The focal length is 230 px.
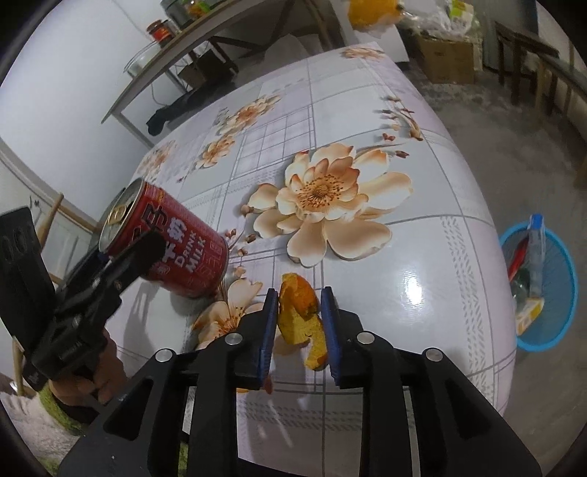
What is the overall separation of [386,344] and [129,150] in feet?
5.81

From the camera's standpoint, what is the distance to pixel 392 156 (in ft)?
0.51

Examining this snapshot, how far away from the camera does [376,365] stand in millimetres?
62

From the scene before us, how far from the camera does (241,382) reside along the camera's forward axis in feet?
0.21

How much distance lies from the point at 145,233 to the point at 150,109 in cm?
164.8

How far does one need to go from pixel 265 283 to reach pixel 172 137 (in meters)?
0.54

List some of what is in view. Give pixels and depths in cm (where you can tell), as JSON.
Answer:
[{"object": "table", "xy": [422, 257], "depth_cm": 11.7}, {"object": "can", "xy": [172, 241], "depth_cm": 13.4}, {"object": "blue basket", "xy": [547, 281]}]

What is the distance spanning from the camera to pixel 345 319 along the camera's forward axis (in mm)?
92

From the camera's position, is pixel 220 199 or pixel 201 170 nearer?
pixel 220 199

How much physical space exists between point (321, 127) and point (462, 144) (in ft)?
2.48

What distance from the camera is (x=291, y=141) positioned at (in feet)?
0.71

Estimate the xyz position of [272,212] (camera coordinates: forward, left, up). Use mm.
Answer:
(181, 20, 25)

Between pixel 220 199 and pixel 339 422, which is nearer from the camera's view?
pixel 339 422

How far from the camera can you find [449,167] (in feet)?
0.49

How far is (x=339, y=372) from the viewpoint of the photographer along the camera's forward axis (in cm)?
6.6

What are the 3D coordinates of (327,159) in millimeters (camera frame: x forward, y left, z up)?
(182, -25, 71)

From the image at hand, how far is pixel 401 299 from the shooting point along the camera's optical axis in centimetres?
11.2

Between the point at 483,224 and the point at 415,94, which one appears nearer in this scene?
the point at 483,224
